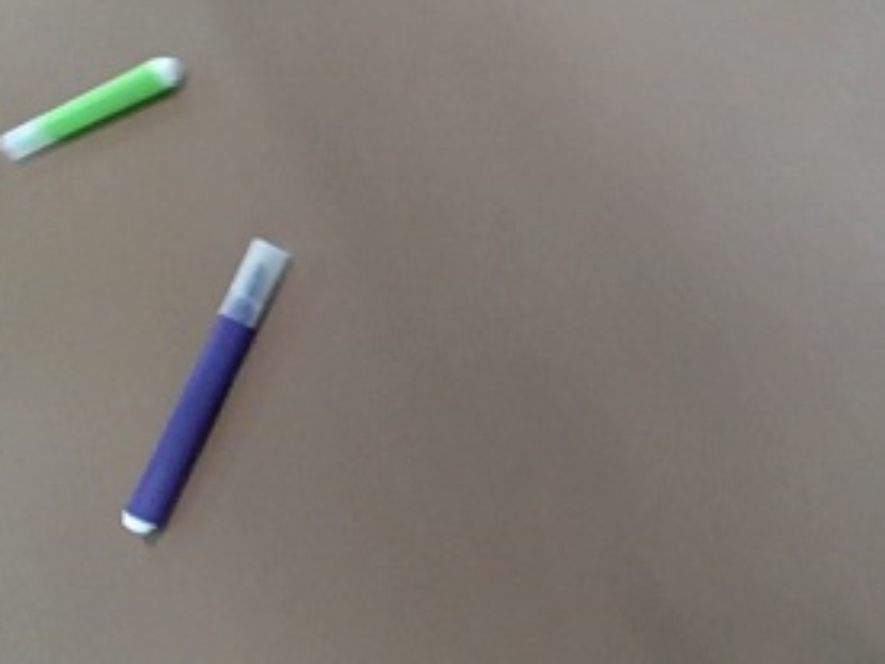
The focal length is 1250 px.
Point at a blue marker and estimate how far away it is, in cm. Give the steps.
Location: (213, 376)
Opposite edges: (137, 534), (273, 247)
Apparent size = sqrt((273 - 137)^2 + (534 - 247)^2) = 318 px
Actual size ≈ 13.1 cm
Depth = focal length * actual size / apparent size = 1250 * 13.1 / 318 = 51.5 cm
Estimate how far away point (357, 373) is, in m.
0.476
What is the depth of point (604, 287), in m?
0.421
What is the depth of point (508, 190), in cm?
46.0
